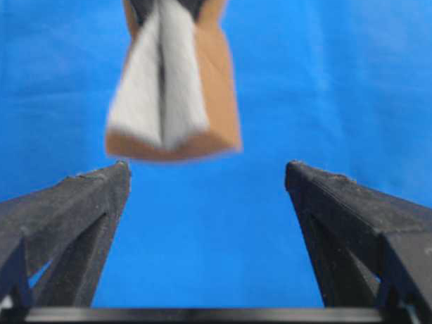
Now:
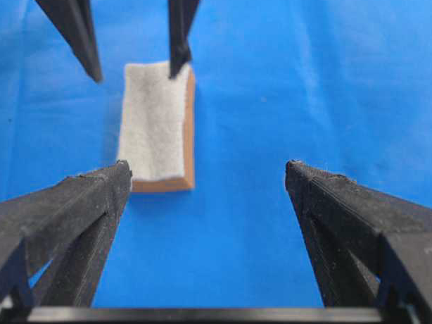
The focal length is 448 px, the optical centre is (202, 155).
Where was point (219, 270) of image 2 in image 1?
[217, 289]
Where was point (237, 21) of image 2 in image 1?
[240, 10]
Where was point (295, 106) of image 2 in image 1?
[301, 109]
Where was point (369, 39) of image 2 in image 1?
[384, 35]
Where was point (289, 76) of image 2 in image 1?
[296, 75]
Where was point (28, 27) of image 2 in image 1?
[10, 8]
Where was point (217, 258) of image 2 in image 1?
[214, 276]
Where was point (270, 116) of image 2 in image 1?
[274, 119]
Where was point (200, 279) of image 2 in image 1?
[196, 297]
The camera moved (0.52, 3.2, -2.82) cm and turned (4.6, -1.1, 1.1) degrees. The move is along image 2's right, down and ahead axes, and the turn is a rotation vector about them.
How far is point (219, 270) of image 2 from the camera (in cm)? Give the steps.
In image 1: (217, 289)
Lens distortion: small
Without the rotation = (217, 289) rotated by (-4.6, 1.1, -1.1) degrees = (229, 329)
Shift in y = 329 − 270 = 59 px
Pixels from centre = 329 − 155 = 174 px
Depth = (focal length × move down − pixels from centre × move ahead) / shift = (448 × 3.2 − 174 × (-2.82)) / 59 = (1433.6 − (-490.68)) / 59 = 1924.28 / 59 = 32.6 cm
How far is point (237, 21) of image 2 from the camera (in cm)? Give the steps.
In image 1: (240, 10)
Lens distortion: small
Without the rotation = (240, 10) rotated by (-4.6, 1.1, -1.1) degrees = (245, 48)
Shift in y = 48 − 21 = 27 px
Pixels from centre = 48 − 155 = -107 px
Depth = (focal length × move down − pixels from centre × move ahead) / shift = (448 × 3.2 − (-107) × (-2.82)) / 27 = (1433.6 − 301.74) / 27 = 1131.86 / 27 = 41.9 cm
